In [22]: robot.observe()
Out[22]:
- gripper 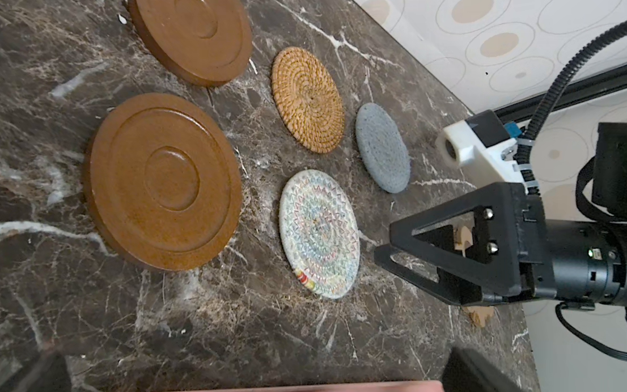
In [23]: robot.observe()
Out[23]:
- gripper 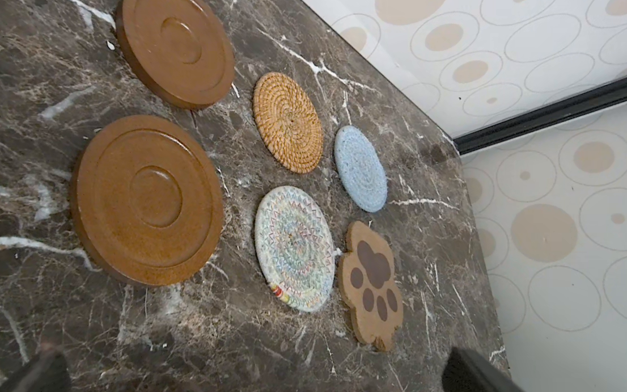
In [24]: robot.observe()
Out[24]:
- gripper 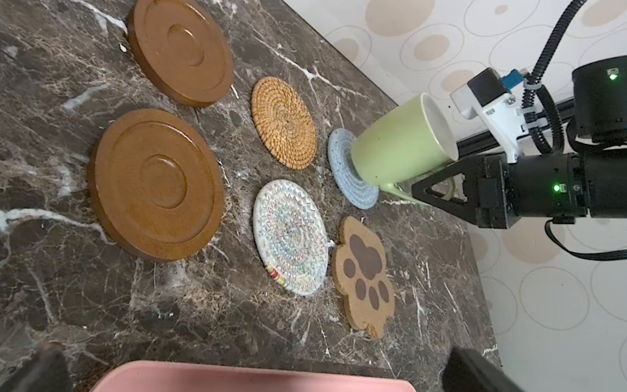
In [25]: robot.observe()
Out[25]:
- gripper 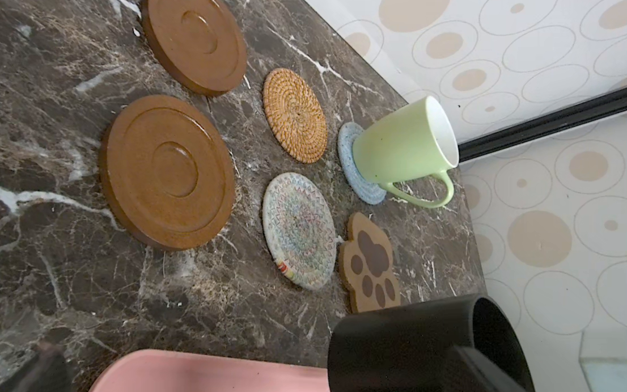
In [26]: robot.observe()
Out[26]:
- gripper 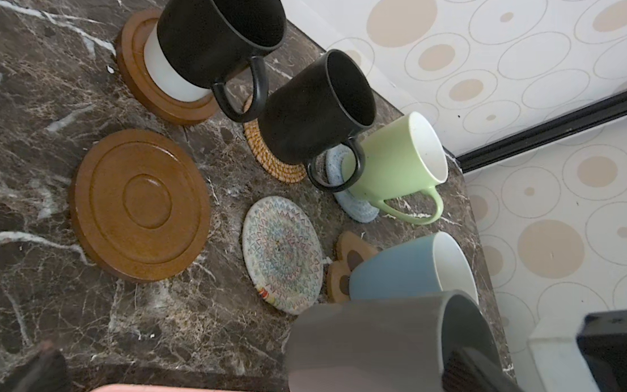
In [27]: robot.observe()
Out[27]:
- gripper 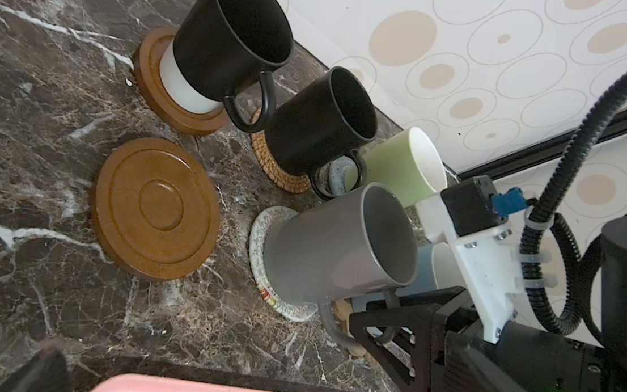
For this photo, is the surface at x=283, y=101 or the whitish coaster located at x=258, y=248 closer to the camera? whitish coaster located at x=258, y=248
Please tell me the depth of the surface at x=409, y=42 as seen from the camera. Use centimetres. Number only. 63.6
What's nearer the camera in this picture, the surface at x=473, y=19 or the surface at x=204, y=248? surface at x=204, y=248
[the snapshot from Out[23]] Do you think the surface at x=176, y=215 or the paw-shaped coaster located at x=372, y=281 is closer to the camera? surface at x=176, y=215
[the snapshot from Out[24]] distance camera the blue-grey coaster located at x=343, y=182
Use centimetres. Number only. 48.6
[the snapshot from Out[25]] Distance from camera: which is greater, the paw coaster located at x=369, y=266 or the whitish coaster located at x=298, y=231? paw coaster
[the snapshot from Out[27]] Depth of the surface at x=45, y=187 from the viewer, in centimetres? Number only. 23.6
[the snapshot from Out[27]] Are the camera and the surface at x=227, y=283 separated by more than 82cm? No
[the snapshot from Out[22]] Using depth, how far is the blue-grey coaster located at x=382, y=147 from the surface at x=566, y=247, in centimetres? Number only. 21.0
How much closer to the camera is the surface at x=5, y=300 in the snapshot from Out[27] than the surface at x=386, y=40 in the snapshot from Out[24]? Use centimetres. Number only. 45.4
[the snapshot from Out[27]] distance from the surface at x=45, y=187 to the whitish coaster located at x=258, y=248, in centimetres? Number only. 18.8
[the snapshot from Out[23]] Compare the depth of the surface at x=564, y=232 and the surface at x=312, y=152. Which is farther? surface at x=564, y=232
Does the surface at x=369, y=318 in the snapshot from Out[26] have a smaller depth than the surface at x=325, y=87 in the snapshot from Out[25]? Yes
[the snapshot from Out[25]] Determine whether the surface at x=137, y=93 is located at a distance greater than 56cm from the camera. No
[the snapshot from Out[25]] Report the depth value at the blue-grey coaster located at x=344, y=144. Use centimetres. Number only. 48.7
